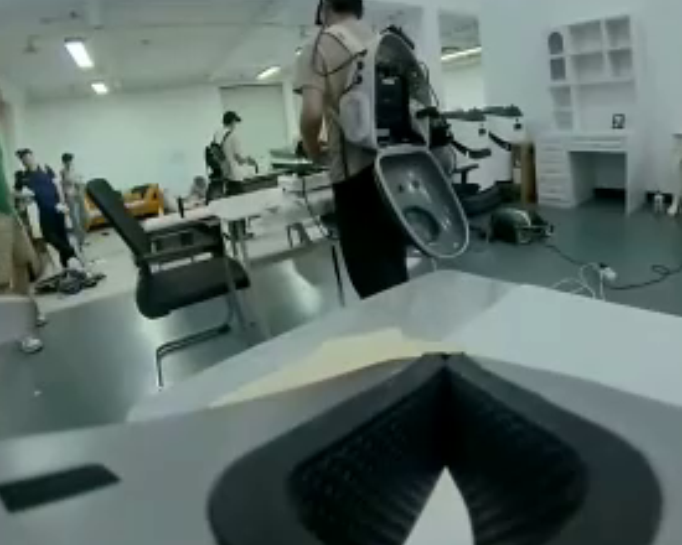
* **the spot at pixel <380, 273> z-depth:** 153 cm
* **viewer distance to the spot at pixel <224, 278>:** 185 cm
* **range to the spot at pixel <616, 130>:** 274 cm
